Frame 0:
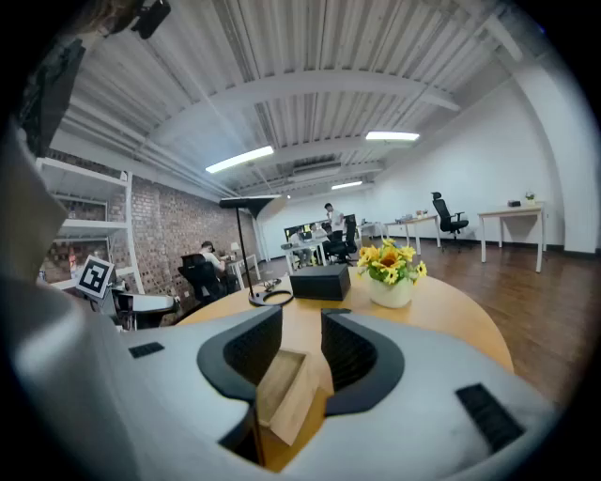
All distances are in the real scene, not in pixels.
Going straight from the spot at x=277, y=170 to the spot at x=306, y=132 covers 158 cm.
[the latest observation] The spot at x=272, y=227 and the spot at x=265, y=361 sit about 593 cm from each other.
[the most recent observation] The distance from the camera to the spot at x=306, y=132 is 256 cm.
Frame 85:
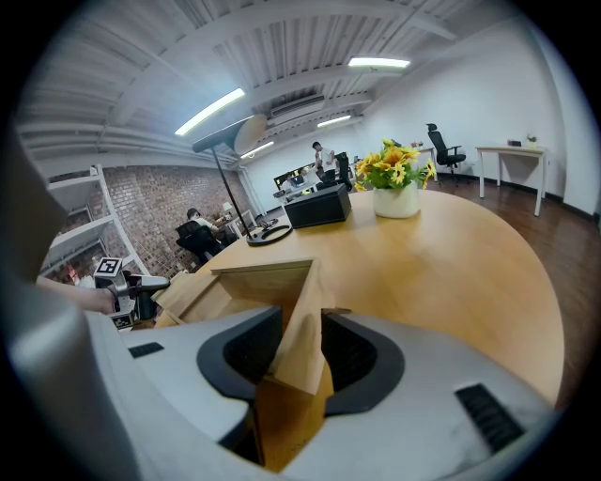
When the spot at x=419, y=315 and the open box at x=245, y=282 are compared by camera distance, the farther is the open box at x=245, y=282.
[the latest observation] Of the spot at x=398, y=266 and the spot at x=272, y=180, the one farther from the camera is the spot at x=272, y=180.
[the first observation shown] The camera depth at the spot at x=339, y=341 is 7 cm.
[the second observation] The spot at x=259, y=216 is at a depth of 578 cm.
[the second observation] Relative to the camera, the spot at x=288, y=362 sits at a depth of 8 cm.
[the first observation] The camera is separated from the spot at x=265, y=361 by 8 cm.
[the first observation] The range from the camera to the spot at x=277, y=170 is 390 cm.
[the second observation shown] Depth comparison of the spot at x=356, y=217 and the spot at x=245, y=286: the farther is the spot at x=356, y=217.
